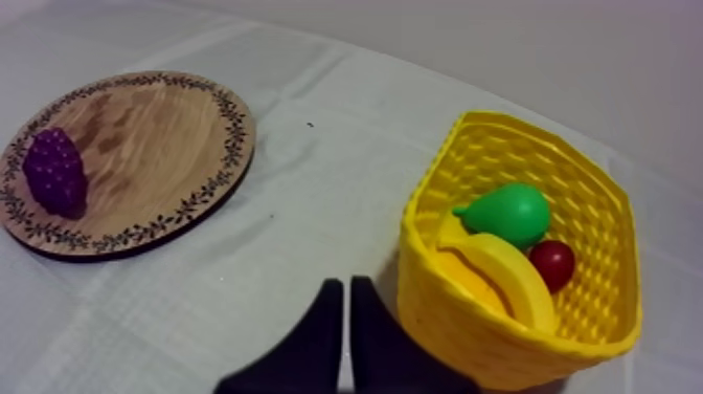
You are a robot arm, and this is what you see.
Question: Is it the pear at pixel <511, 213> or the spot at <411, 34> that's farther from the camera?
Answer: The spot at <411, 34>

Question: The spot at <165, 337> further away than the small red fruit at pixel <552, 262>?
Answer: Nope

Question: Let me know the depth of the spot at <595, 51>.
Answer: About 0.508 m

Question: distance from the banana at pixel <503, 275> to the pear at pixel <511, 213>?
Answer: About 0.055 m

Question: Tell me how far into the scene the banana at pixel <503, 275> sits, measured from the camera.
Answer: About 0.320 m

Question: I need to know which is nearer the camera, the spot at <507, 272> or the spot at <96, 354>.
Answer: The spot at <96, 354>

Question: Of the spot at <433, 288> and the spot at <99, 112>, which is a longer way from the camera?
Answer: The spot at <99, 112>

